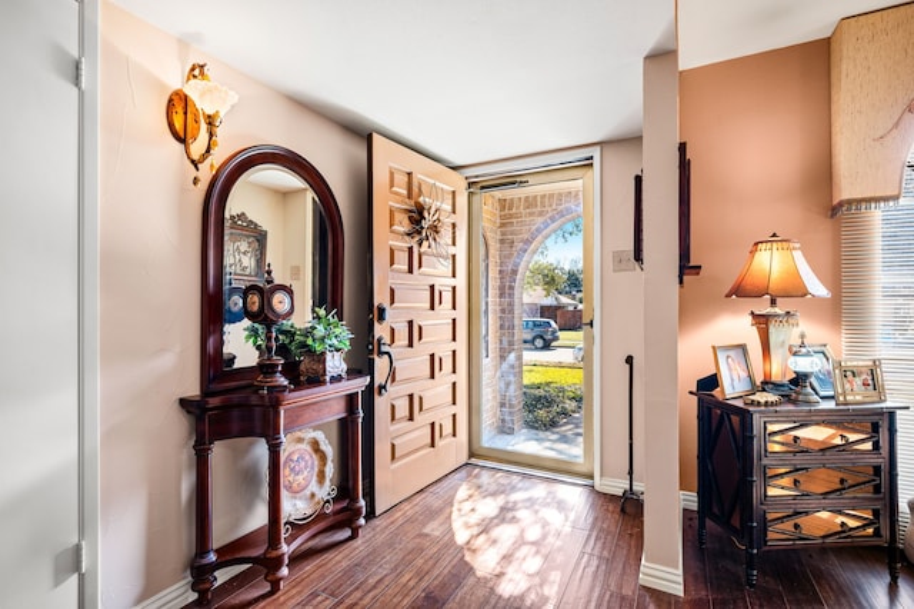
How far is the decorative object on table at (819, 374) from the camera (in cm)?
209.0
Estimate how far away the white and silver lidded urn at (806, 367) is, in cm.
194.3
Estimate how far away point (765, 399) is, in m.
1.916
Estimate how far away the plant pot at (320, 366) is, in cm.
217.0
